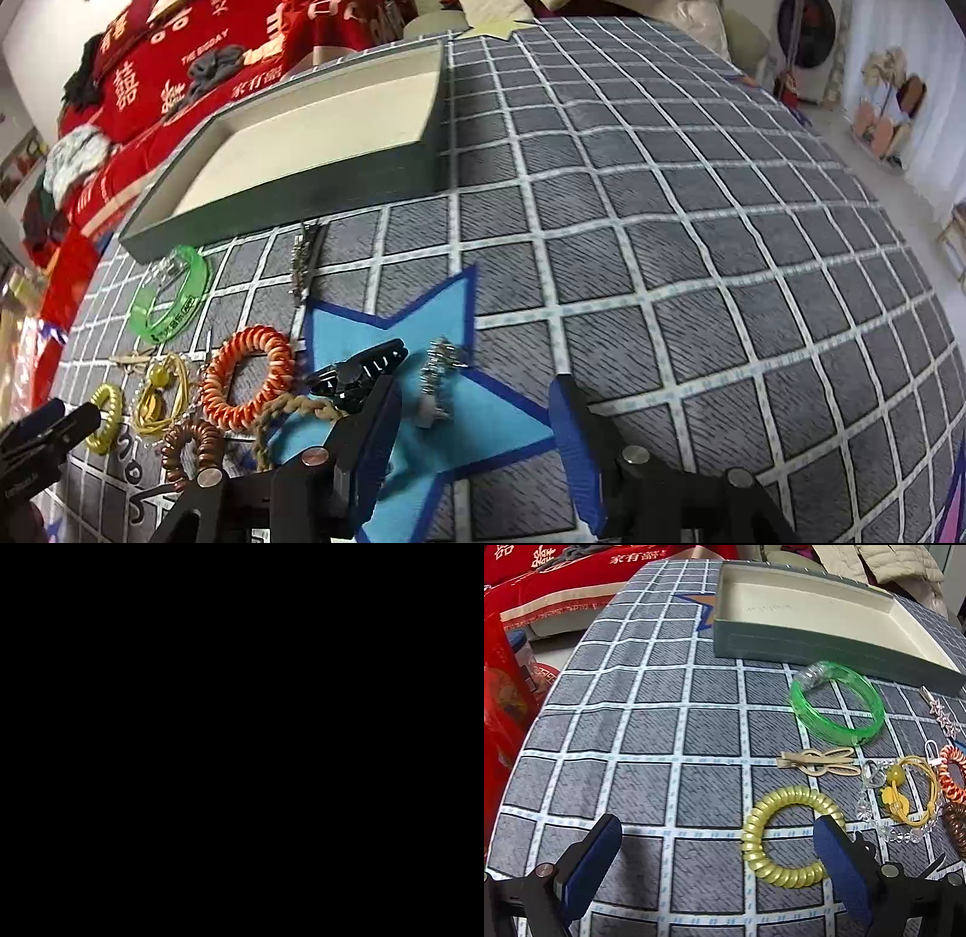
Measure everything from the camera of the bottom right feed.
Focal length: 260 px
The range from the camera to the table at 639,727 is 15.8cm.
Along the camera's viewing axis, point 526,707 is 37.7cm out.
Seen from the camera, of point 680,630 and the tray at 797,648 the further one is point 680,630.
From the lens, point 825,610 is about 28.6cm away.
The camera sees point 823,870 at a depth of 10.6cm.
Looking at point 663,907 and point 664,618, the one further back is point 664,618.
